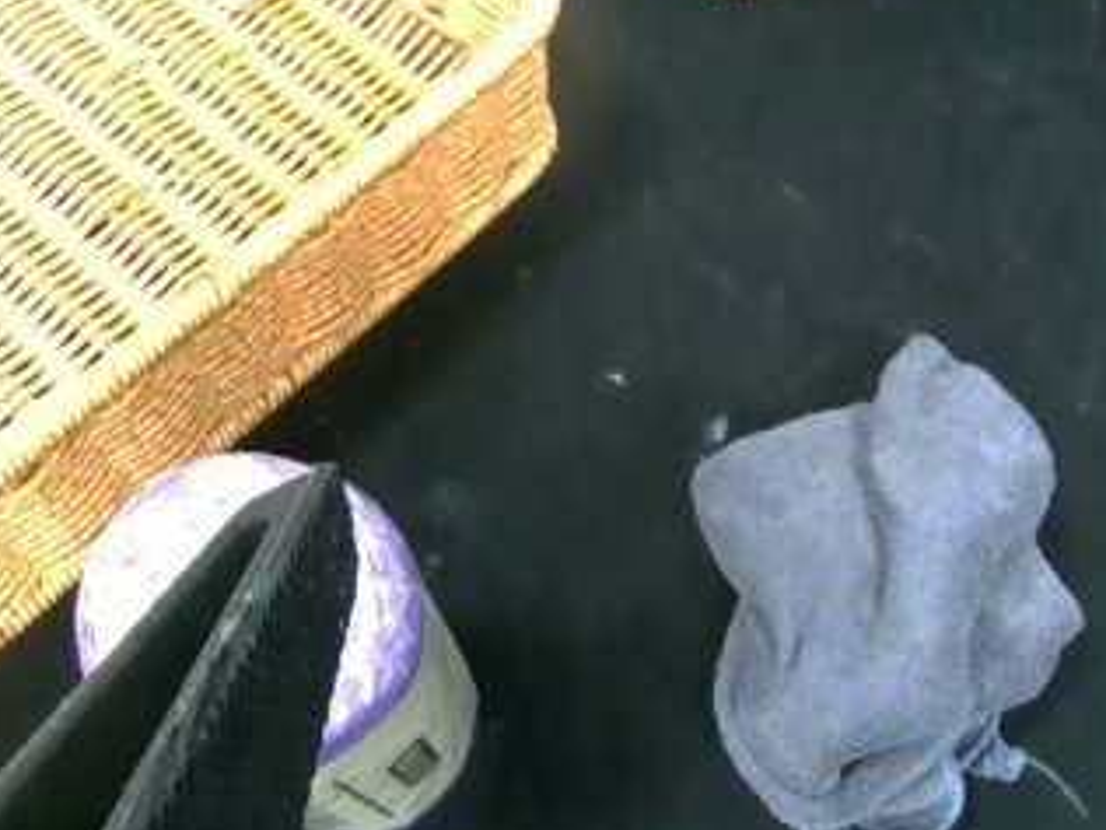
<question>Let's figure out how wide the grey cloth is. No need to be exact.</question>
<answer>The grey cloth is approximately 9 centimetres in width.</answer>
